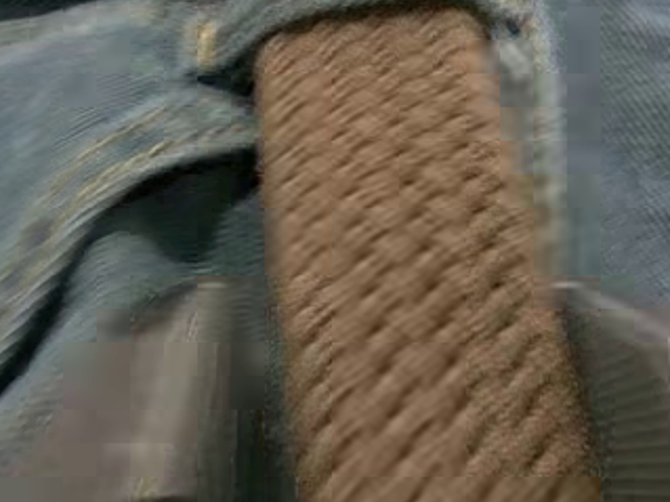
1. How far is it from the surface at (160,166) over to the surface at (429,490)?
About 6.5 centimeters apart.
2. What's the 3D distance the surface at (286,1) to the surface at (429,238)?
About 4.5 centimeters.
3. Is it the case that the surface at (429,238) is closer to the camera than the surface at (286,1)?
yes
4. Nearer to camera: the surface at (158,251), or the surface at (398,454)?
That's the surface at (398,454).
5. camera to the surface at (429,490) longer than camera to the surface at (666,278)?
no
